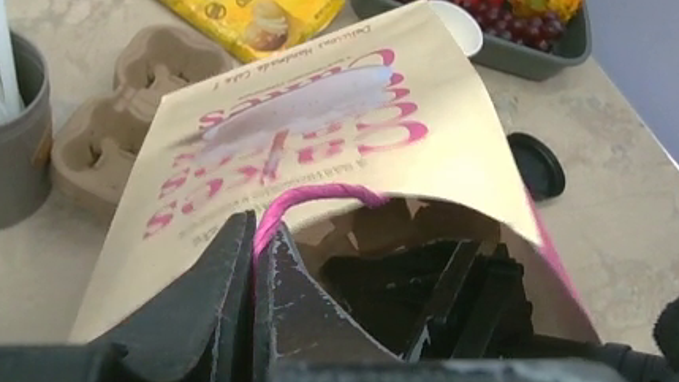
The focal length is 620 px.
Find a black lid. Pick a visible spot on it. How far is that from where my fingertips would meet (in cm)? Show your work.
Where the fingertips would meet: at (257, 227), depth: about 14.8 cm
Black lid: at (540, 167), depth: about 75.6 cm
Ahead = object depth - fingertip depth = 75.6 - 14.8 = 60.8 cm
Right of the fingertips: about 31.4 cm
Down from the fingertips: about 2.7 cm
Total distance = sqrt(ahead^2 + right^2 + down^2) = sqrt(60.8^2 + 31.4^2 + 2.7^2) = 68.5 cm
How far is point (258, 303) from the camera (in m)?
0.09
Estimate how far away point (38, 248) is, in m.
0.54
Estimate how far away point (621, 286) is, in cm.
69.9
